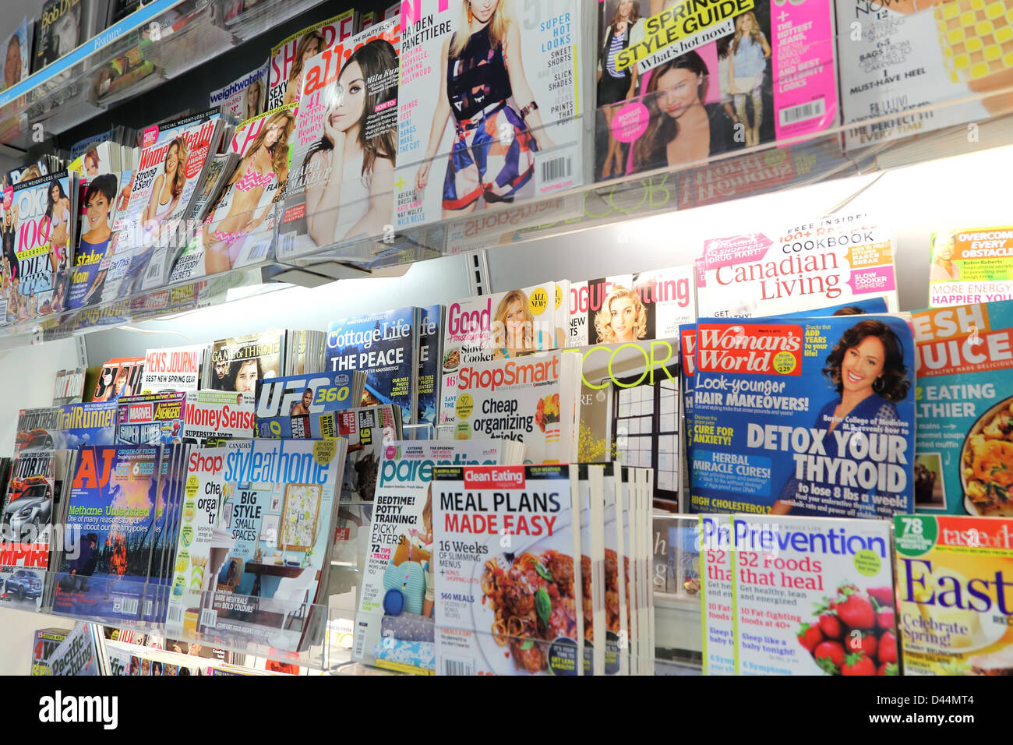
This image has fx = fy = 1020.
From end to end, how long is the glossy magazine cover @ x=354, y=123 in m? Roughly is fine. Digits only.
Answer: 0.3
